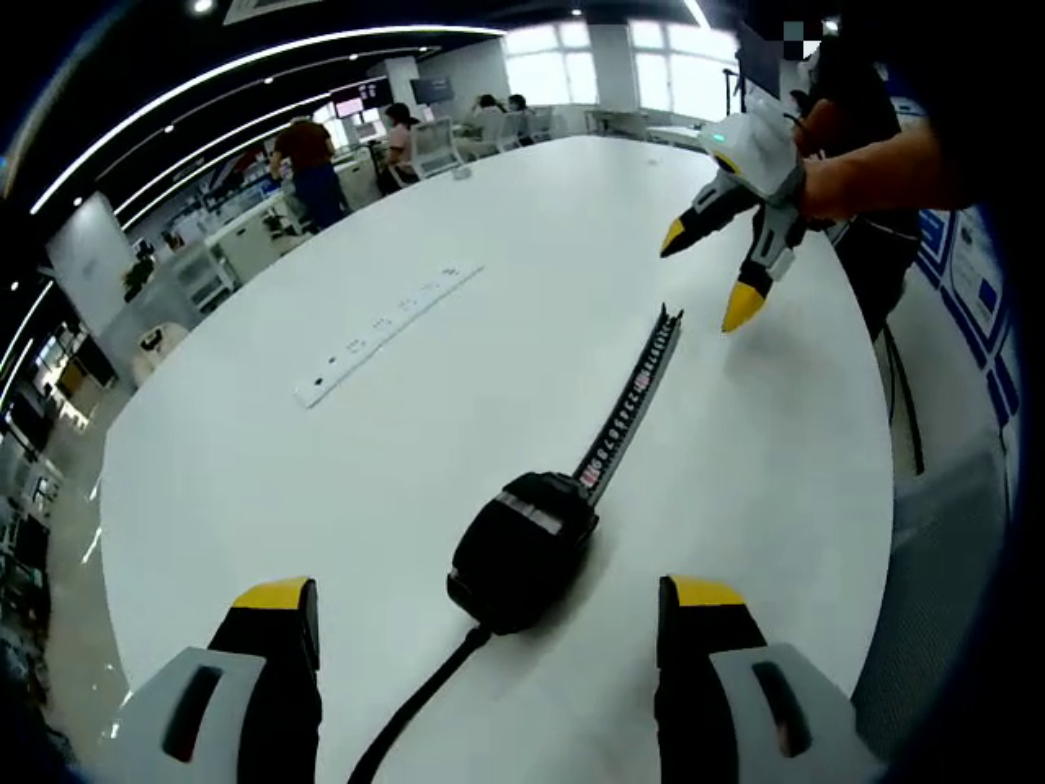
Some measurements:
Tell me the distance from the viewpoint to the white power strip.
31.0 cm.
